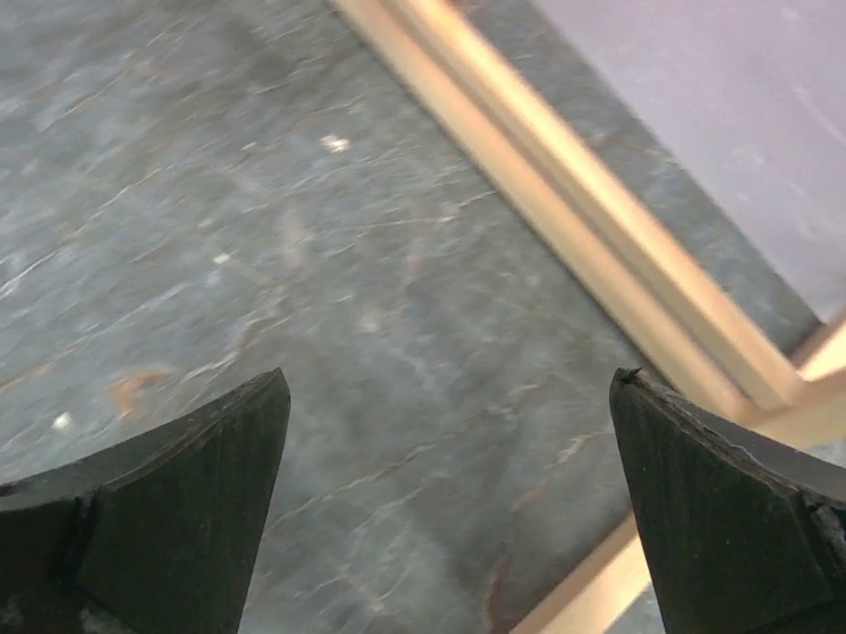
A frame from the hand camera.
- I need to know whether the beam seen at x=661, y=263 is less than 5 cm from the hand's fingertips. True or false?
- False
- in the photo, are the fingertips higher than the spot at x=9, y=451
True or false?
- True
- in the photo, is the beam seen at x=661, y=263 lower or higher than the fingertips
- Higher
